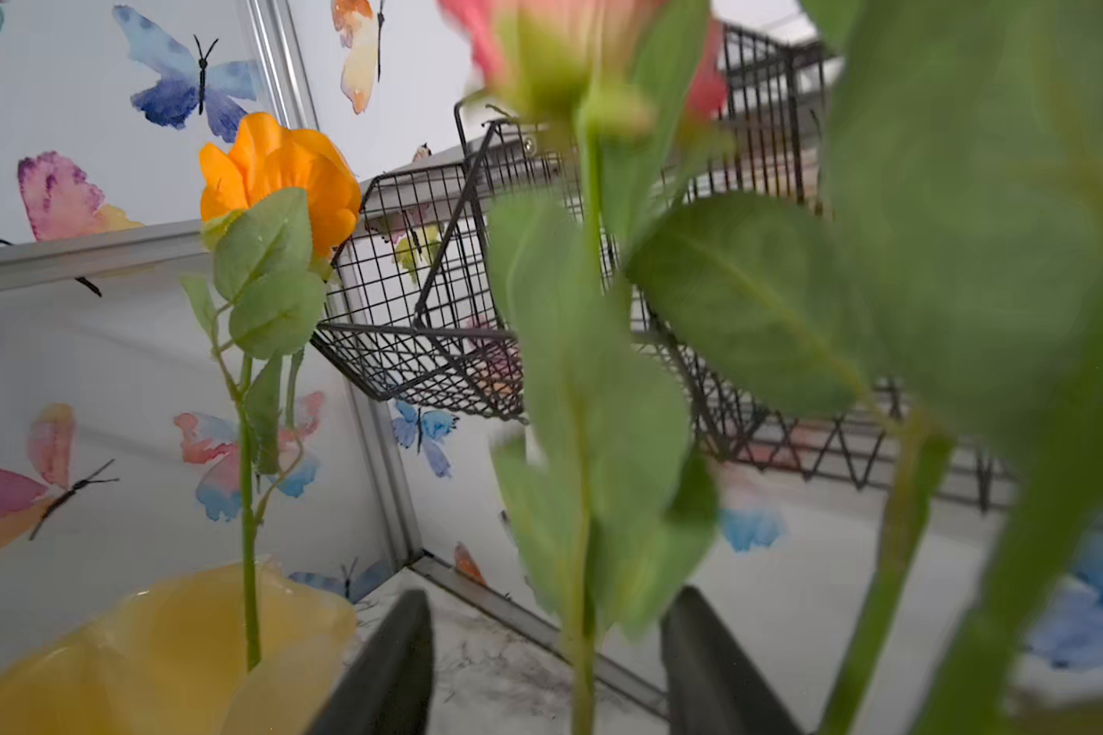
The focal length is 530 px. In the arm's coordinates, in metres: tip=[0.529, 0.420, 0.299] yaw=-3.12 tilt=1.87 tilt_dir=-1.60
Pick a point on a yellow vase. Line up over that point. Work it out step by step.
Yellow vase: pixel (100, 716)
Spot straight below the gripper: (537, 624)
Error right in the picture ≈ -0.189 m
Error up in the picture ≈ 0.093 m (measured in the arm's xy plane; from this camera angle, the point appears below the landing spot)
Picture right, in the arm's axes = (cos(yaw), sin(yaw)) = (cos(-3.12), sin(-3.12)) = (-1.000, -0.022)
Picture up, in the arm's axes = (-sin(yaw), cos(yaw)) = (0.022, -1.000)
Move = error right · picture right + error up · picture up = -0.189 · (-1.000, -0.022) + 0.093 · (0.022, -1.000) = (0.191, -0.089) m
Target = tip + move = (0.529, 0.420) + (0.191, -0.089) = (0.720, 0.331) m
Distance to move = √(0.191² + (-0.089)²) = 0.211 m
Lined up before the move (within 0.02 m)? 0.211 ≥ 0.02, so no
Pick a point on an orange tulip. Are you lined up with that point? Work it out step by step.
Orange tulip: pixel (277, 156)
Spot straight below the gripper: (537, 624)
Error right in the picture ≈ -0.109 m
Error up in the picture ≈ 0.179 m
Picture right, in the arm's axes = (cos(yaw), sin(yaw)) = (cos(-3.12), sin(-3.12)) = (-1.000, -0.022)
Picture up, in the arm's axes = (-sin(yaw), cos(yaw)) = (0.022, -1.000)
Move = error right · picture right + error up · picture up = -0.109 · (-1.000, -0.022) + 0.179 · (0.022, -1.000) = (0.113, -0.177) m
Target = tip + move = (0.529, 0.420) + (0.113, -0.177) = (0.642, 0.243) m
Distance to move = √(0.113² + (-0.177)²) = 0.210 m
Lined up (within 0.02 m)? 0.210 ≥ 0.02, so no
